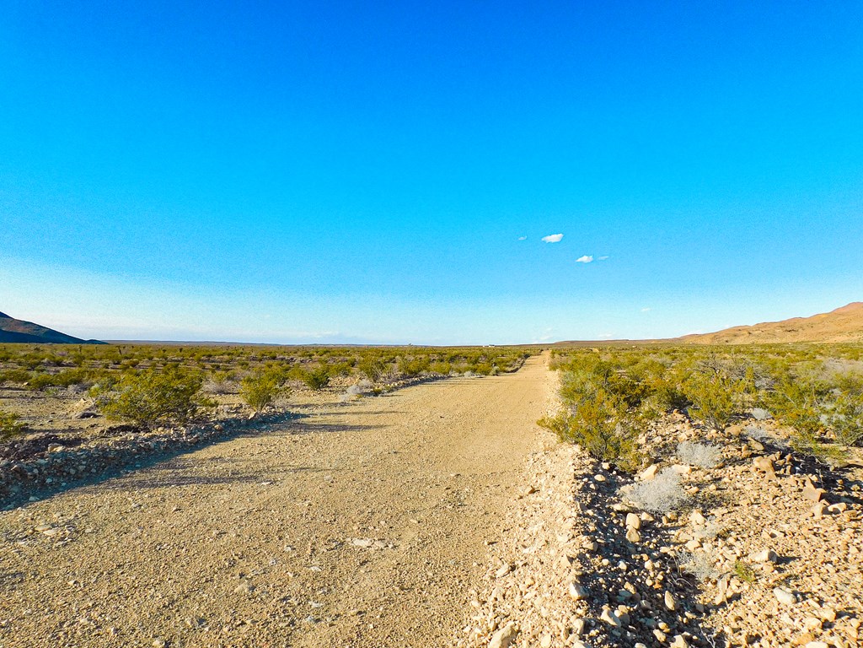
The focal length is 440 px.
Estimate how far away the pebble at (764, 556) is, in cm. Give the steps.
Opposite edges: (750, 556), (778, 555)
True size ≈ 28.7 cm
Size in the image = √((778 - 750)² + (556 - 555)²) = 28 px
Distance = focal length × true size / size in the image = 440 × 28.7 / 28 = 451.0 cm
